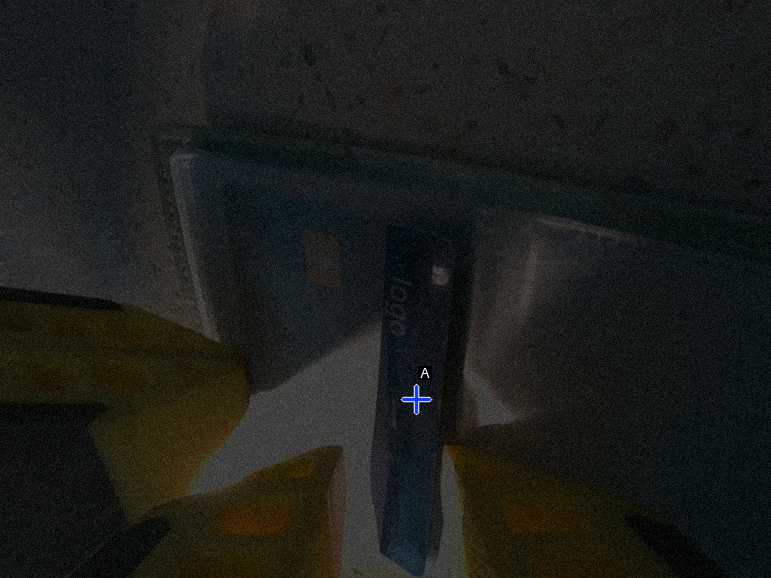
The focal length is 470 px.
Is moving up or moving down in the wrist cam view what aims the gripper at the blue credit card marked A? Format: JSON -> {"result": "up"}
